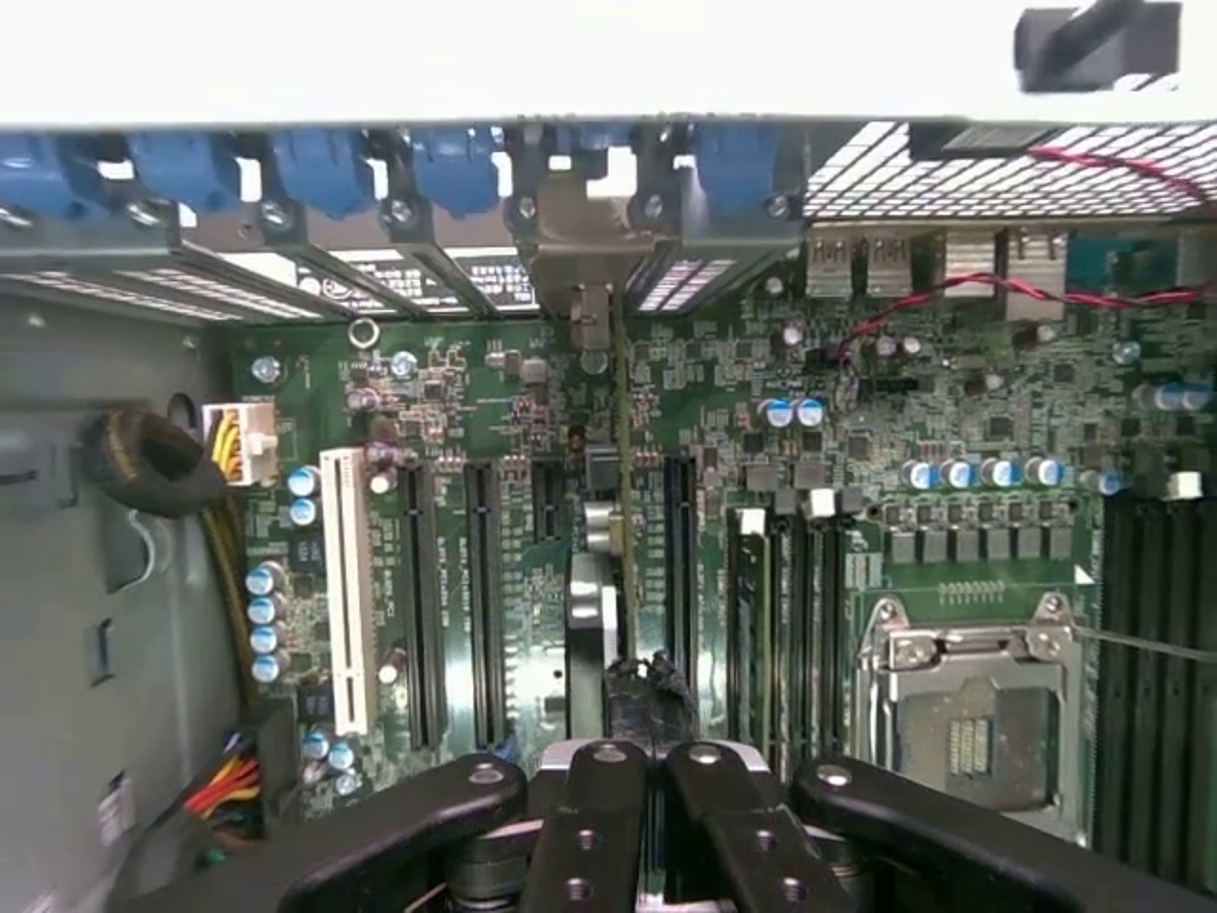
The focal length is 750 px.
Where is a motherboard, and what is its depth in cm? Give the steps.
Location: (856, 524)
Endpoints: (247, 526), (1102, 556)
Size in the image = √((1102 − 247)² + (556 − 526)²) = 856 px
True size ≈ 27.5 cm
Depth = focal length × true size / size in the image = 750 × 27.5 / 856 = 24.1 cm
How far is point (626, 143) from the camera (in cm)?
12.0
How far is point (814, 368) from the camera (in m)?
0.23
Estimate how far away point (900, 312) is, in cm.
23.3
